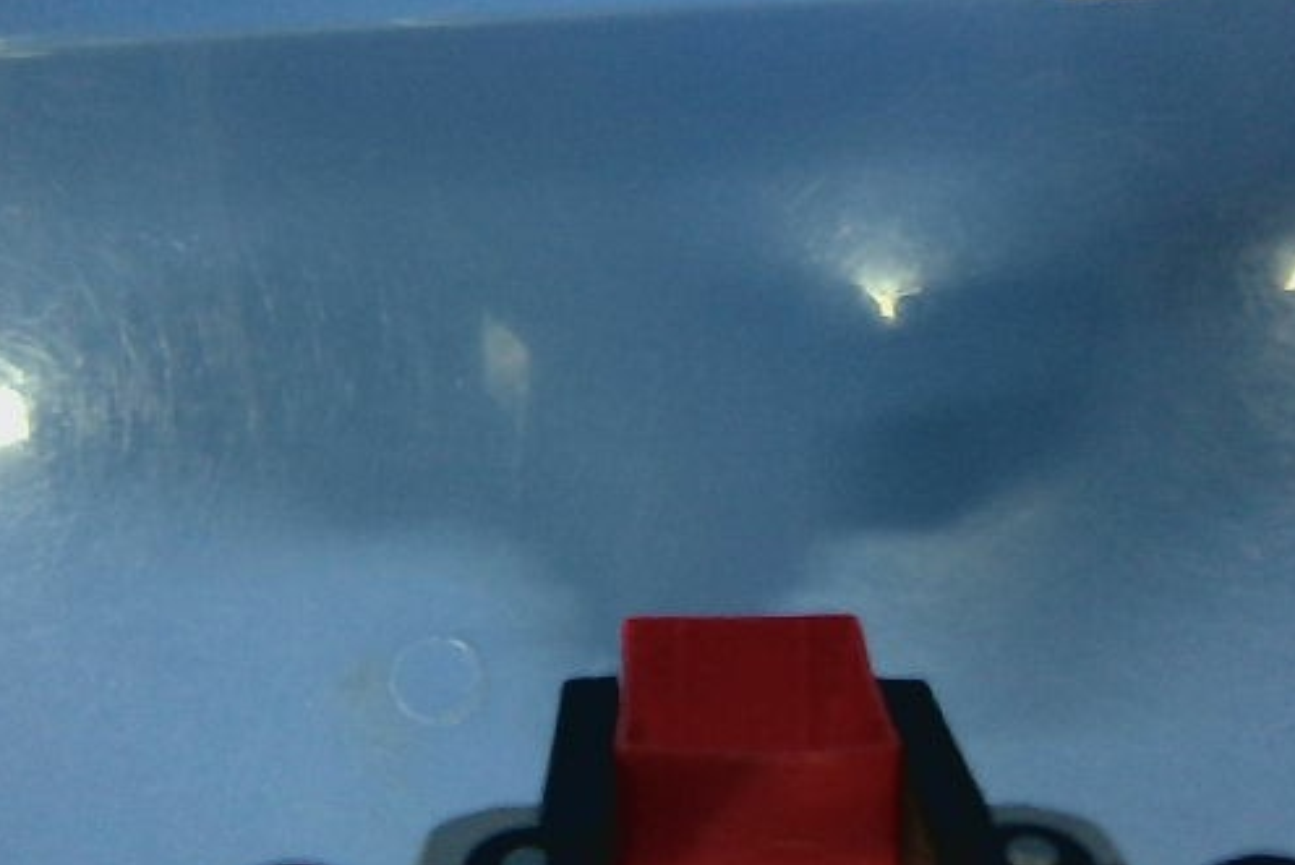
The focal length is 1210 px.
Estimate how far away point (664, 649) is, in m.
0.153
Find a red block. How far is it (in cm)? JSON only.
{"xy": [758, 774], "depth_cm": 13.3}
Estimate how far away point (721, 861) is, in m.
0.134
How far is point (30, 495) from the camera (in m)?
0.201
